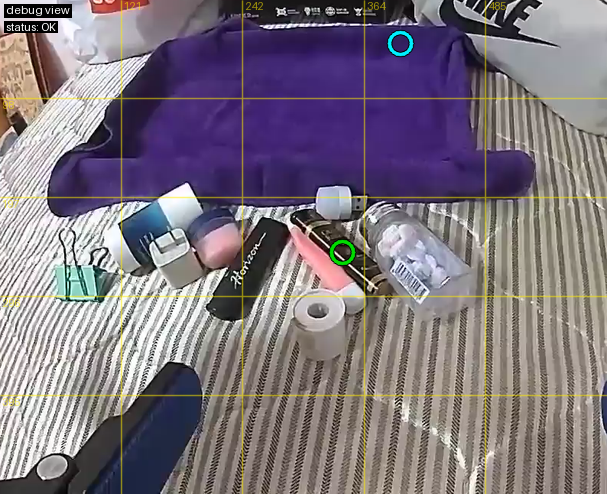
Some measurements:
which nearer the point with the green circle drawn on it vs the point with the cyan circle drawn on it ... the point with the green circle drawn on it
